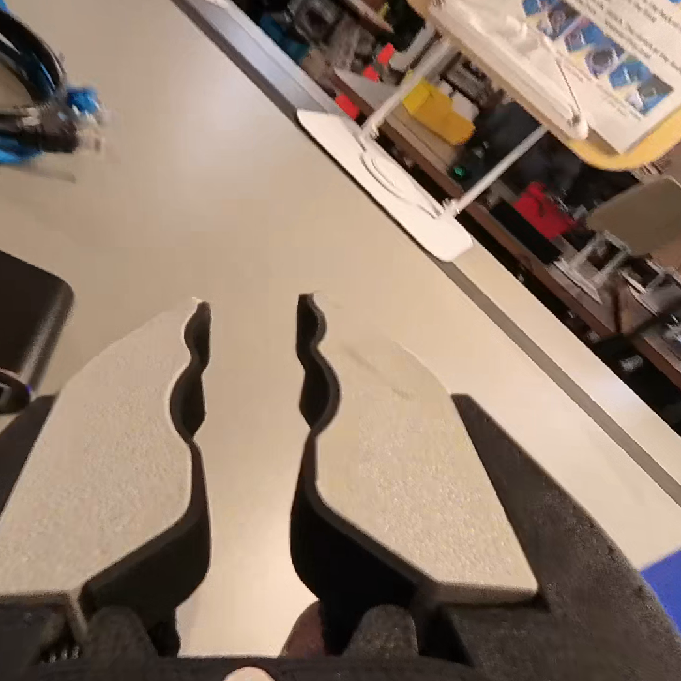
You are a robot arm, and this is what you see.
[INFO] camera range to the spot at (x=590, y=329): 6.1 feet
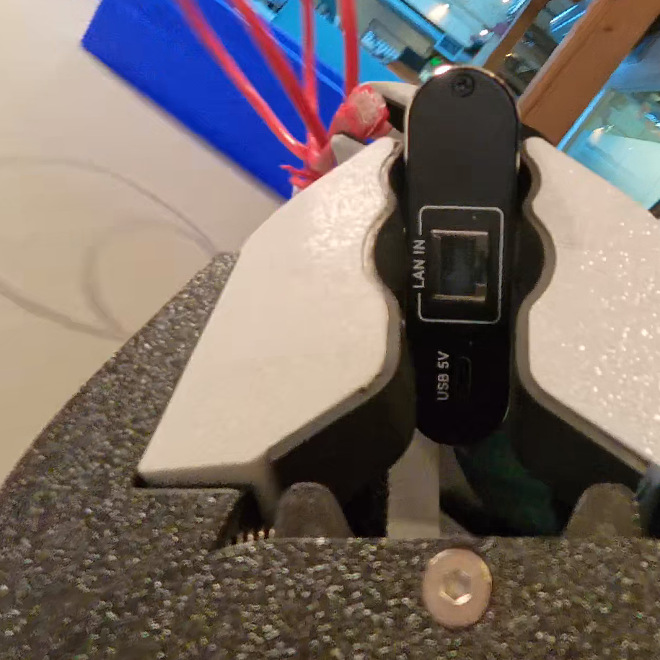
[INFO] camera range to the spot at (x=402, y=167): 0.4 feet
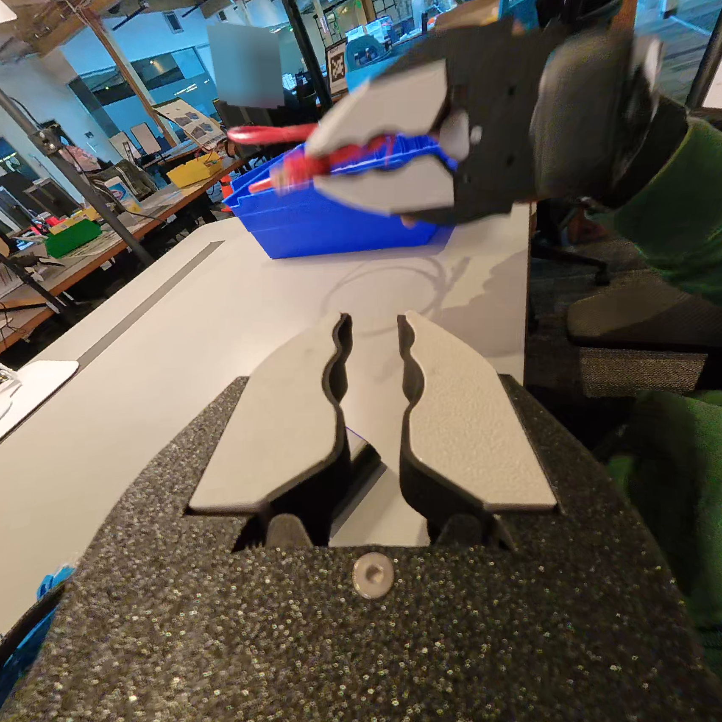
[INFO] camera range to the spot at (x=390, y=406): 0.8 feet
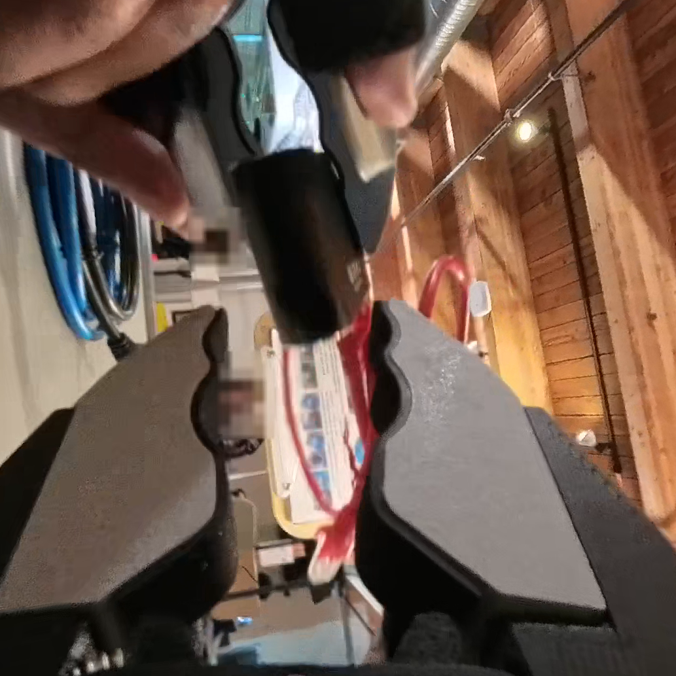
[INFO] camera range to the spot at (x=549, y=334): 13.1 feet
